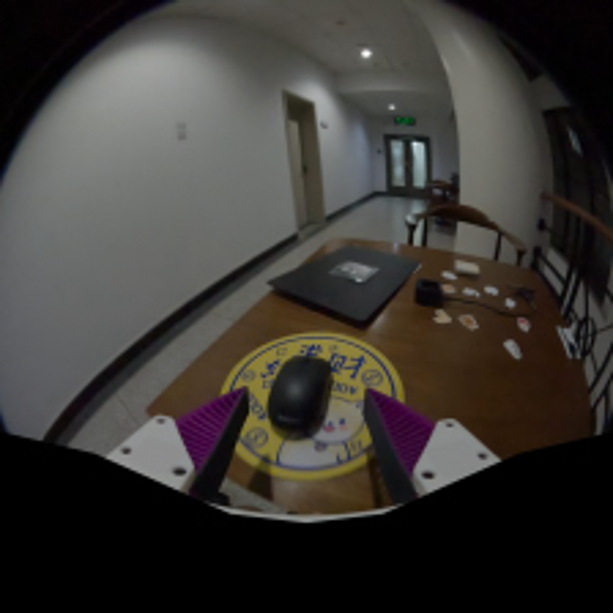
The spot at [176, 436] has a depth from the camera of 8cm.
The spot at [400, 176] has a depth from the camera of 548cm.
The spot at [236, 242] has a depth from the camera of 218cm.
